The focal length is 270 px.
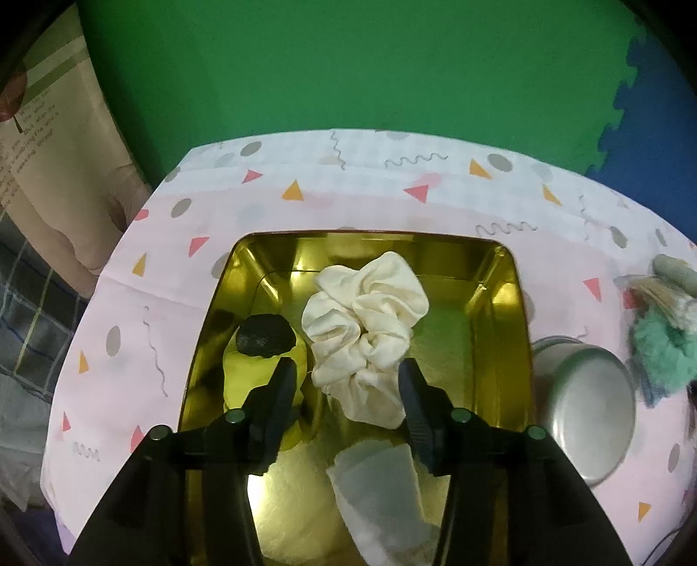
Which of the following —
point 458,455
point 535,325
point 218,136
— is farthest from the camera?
point 218,136

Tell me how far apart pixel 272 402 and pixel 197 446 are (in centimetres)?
3.1

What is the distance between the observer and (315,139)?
0.293m

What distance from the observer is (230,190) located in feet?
0.882

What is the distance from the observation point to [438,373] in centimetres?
15.6

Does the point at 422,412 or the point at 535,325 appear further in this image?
the point at 535,325

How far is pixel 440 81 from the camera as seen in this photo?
0.703 ft

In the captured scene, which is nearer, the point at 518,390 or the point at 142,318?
the point at 518,390

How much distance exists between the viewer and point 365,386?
138 mm

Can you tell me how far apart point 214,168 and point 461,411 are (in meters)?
0.374

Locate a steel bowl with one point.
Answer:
[588, 405]

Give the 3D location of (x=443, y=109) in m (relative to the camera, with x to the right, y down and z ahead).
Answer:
(0.113, -0.217, 0.244)

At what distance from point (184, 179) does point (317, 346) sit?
33.1 cm

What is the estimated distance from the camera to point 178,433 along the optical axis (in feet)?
0.228

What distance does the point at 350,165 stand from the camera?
0.849 ft

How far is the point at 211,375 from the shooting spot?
0.460ft

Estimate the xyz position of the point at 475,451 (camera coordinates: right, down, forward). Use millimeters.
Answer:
(36, 44, 60)

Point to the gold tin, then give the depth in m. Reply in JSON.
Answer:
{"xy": [501, 279], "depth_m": 0.144}

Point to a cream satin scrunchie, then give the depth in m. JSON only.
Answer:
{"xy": [366, 322], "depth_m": 0.145}

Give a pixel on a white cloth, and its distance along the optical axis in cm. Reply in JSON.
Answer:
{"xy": [379, 492], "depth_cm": 9.1}

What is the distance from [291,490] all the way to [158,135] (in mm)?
573
